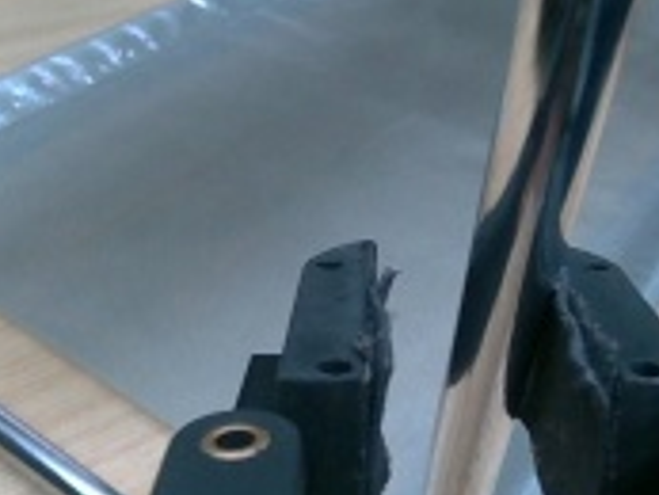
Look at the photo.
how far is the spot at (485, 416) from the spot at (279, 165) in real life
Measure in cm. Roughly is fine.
23
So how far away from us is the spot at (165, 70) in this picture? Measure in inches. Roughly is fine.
15
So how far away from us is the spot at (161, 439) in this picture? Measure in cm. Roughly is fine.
22
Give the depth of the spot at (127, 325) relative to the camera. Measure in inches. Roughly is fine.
10
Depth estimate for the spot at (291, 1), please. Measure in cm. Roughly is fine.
43
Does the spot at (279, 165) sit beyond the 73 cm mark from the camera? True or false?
False.
